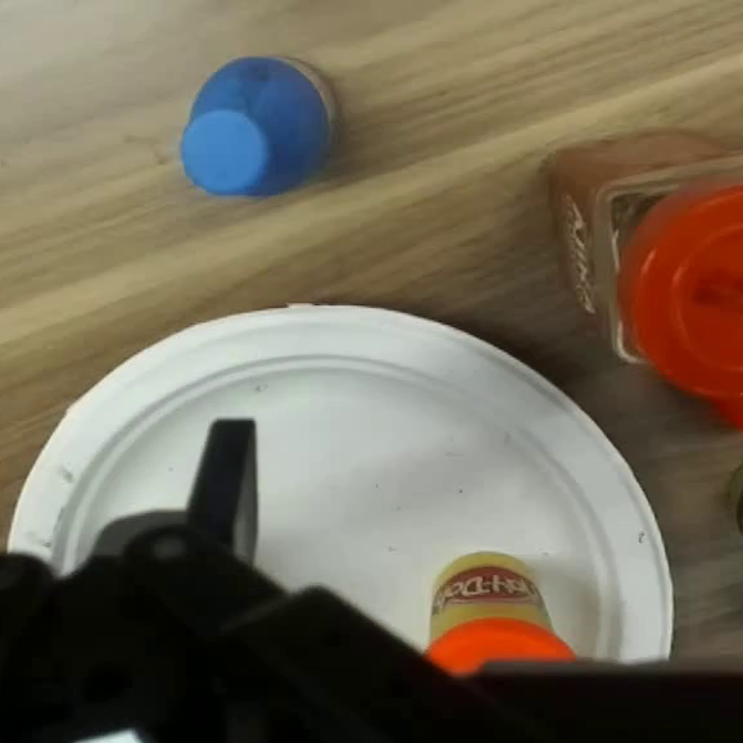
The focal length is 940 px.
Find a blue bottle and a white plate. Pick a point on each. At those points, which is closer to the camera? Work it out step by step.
Blue bottle: pixel (258, 130), depth ≈ 17.6 cm
White plate: pixel (435, 457), depth ≈ 31.0 cm
Depths: 17.6 < 31.0
Closer: blue bottle
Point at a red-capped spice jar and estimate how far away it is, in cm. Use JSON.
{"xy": [715, 275], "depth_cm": 18.1}
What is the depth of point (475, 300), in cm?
29.5
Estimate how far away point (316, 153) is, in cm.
21.9
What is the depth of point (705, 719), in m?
0.089
